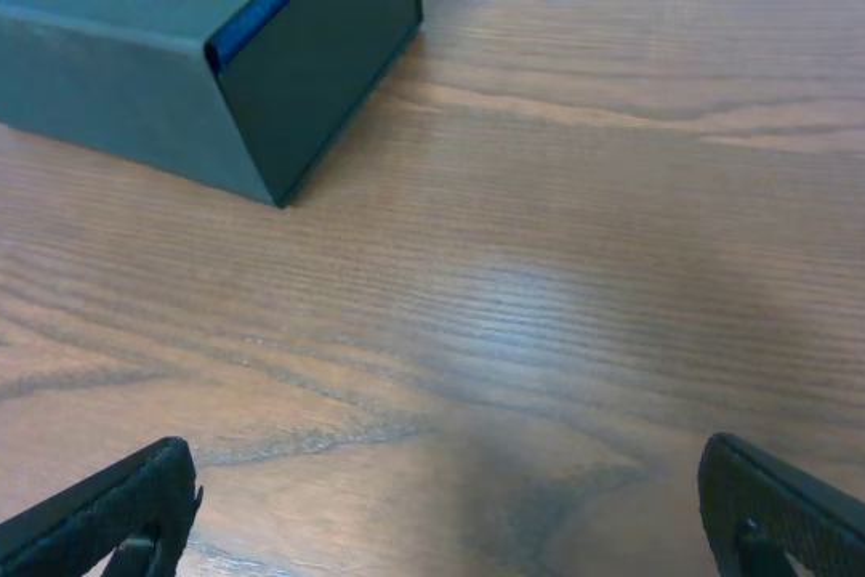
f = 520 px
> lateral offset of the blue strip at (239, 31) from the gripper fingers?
left by 7.8 centimetres
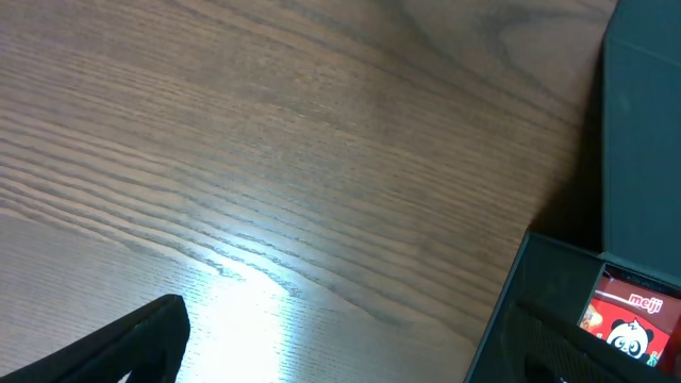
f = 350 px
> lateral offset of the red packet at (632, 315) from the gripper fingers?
right by 18.5 centimetres
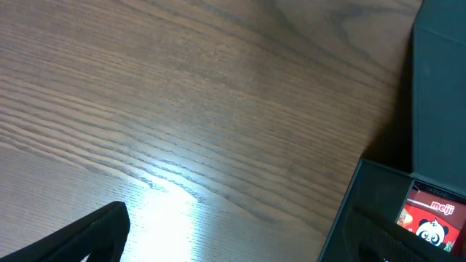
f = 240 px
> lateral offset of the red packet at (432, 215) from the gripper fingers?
right by 18.4 centimetres
